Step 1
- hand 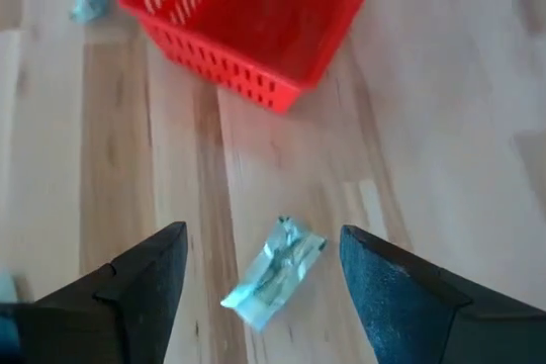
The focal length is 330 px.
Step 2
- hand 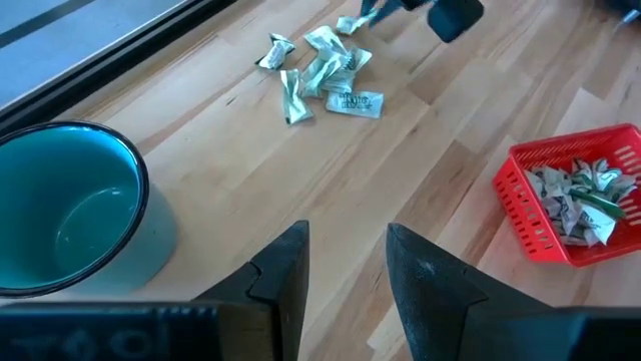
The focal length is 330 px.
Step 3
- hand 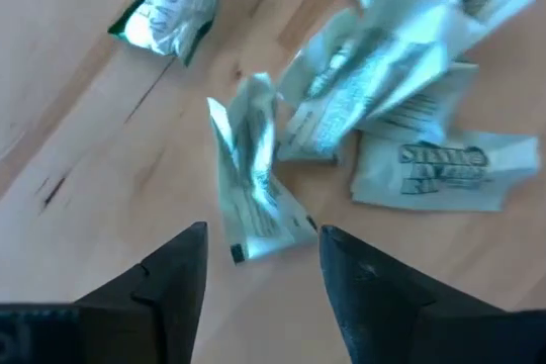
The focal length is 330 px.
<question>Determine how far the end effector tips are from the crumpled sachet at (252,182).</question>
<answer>2.1 centimeters in a straight line.</answer>
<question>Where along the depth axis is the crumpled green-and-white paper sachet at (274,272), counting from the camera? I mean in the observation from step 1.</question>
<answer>Roughly 17.9 centimeters.</answer>
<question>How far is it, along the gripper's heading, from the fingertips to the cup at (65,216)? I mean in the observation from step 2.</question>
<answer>Around 14.2 centimeters to go.</answer>
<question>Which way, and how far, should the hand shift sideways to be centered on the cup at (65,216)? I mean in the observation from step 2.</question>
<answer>I'd say 22.3 centimeters to the left.</answer>
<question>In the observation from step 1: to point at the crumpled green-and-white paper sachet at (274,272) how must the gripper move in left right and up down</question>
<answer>Shift it 0.9 centimeters to the right and 5.1 centimeters down.</answer>
